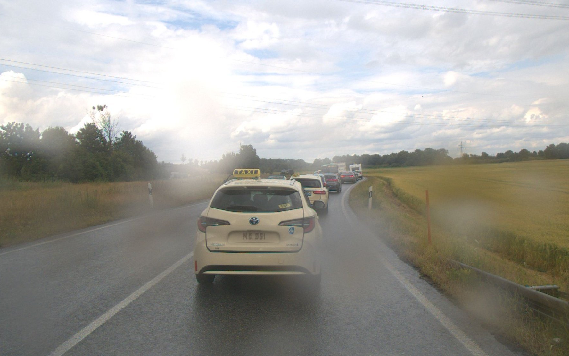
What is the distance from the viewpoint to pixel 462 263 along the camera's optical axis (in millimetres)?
8010

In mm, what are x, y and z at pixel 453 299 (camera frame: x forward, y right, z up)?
(6559, 2162, -1475)

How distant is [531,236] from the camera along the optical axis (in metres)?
14.5

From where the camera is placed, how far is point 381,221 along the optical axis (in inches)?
599

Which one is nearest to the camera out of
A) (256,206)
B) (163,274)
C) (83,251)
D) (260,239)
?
(260,239)

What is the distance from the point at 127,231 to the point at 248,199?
7.50 metres

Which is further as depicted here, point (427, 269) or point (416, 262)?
point (416, 262)

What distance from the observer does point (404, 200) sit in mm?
39386

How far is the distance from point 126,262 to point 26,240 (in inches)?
177

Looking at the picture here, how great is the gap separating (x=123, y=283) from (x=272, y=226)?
8.28ft

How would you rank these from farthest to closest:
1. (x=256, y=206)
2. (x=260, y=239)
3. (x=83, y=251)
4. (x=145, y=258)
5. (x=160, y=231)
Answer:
(x=160, y=231), (x=83, y=251), (x=145, y=258), (x=256, y=206), (x=260, y=239)

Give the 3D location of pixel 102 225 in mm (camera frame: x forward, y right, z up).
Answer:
(15371, -5352, -1344)

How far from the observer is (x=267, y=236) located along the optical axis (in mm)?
6300

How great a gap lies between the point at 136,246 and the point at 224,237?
17.3 ft

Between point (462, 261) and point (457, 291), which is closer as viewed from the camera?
point (457, 291)

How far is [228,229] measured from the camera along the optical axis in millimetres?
6315

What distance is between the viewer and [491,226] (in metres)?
17.0

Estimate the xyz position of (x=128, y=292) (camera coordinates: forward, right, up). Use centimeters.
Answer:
(676, -201, -142)

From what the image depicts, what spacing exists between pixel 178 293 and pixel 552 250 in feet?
33.4

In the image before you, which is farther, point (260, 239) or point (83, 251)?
point (83, 251)

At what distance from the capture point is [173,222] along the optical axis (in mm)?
16440

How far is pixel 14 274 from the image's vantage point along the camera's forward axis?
8103 mm

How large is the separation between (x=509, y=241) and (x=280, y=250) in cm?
1154
